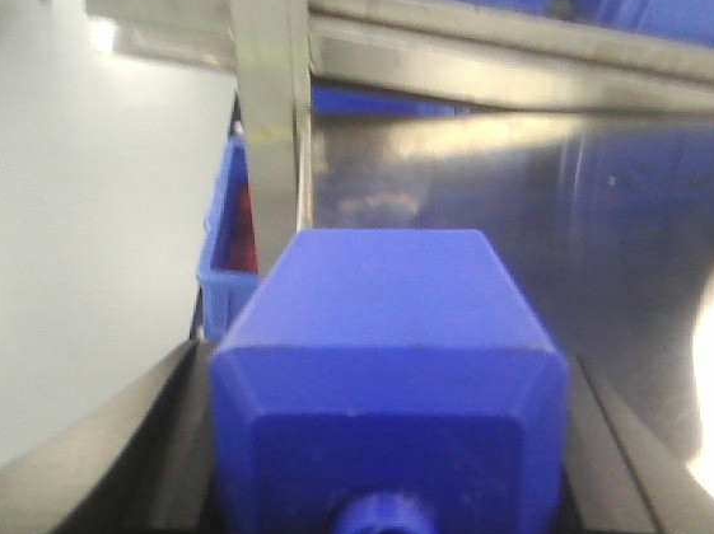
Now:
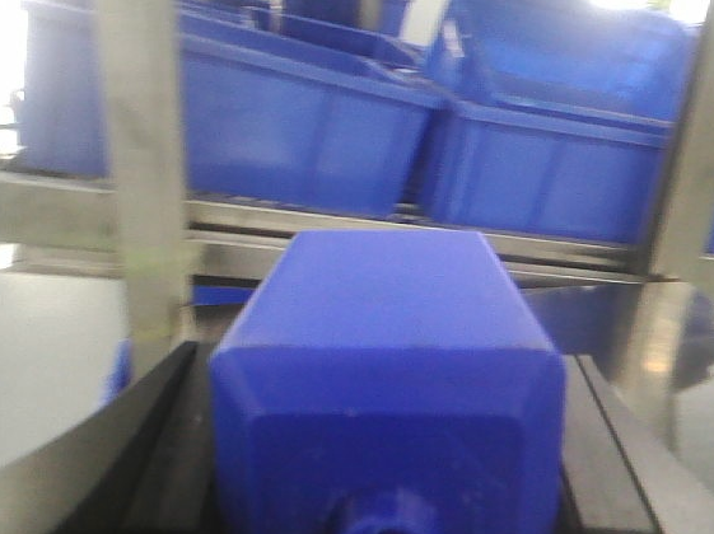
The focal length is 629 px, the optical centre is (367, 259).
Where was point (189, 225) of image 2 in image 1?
[309, 11]
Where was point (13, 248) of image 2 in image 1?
[114, 24]
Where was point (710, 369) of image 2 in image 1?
out of view
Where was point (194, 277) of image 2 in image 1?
[312, 77]
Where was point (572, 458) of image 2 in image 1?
moved
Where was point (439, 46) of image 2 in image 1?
out of view
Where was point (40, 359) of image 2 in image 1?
[137, 146]
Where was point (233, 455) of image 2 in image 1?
on the gripper
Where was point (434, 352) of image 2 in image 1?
moved
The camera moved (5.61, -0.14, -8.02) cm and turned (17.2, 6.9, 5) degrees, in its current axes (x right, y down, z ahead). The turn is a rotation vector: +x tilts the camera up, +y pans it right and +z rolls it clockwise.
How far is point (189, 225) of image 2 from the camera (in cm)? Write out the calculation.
Match in image 1: (309, 11)
Lens distortion: small
Without the rotation = (309, 11) rotated by (-17.2, -6.9, -5) degrees = (225, 218)
Parallax in x = 225 − 189 = 36 px
Pixels from centre = 225 − 367 = -142 px
Depth = (focal length × move right − pixels from centre × move ahead) ÷ parallax = (629 × 5.61 − (-142) × (-8.02)) ÷ 36 = (3528.69 − 1138.84) ÷ 36 = 2389.85 ÷ 36 = 66.4 cm
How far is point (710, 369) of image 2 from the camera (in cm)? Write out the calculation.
Match in image 1: out of view, so can't triangulate
Depth ≈ 60.9 cm
